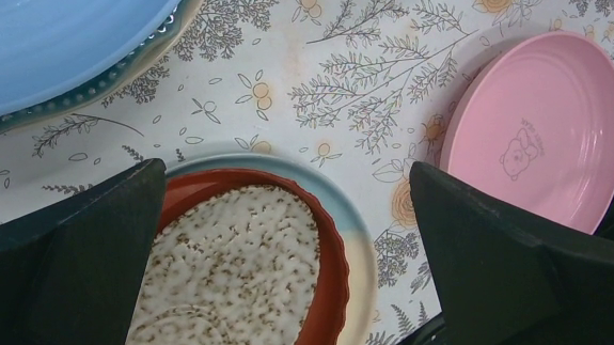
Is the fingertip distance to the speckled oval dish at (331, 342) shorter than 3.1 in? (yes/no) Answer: No.
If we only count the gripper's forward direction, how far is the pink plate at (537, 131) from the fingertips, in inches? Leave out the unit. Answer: 5.2
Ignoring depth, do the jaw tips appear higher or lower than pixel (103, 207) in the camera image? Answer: Higher.
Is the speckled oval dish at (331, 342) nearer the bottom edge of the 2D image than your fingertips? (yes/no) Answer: Yes.
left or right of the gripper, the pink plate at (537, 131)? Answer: right
